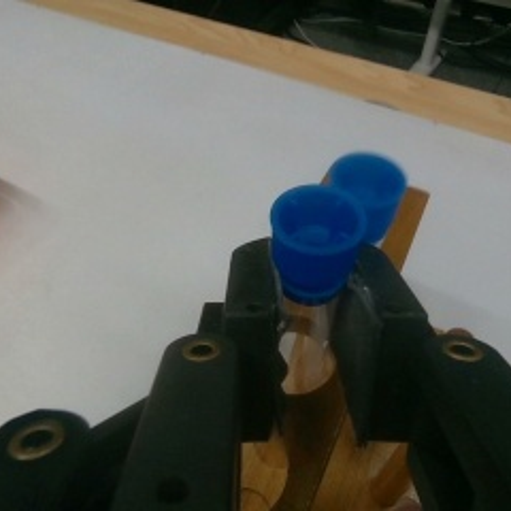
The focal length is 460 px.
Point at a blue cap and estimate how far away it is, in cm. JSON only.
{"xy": [318, 218], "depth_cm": 7.7}
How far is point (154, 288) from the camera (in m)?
0.233
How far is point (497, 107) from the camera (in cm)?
37.6
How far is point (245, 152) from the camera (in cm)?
30.5
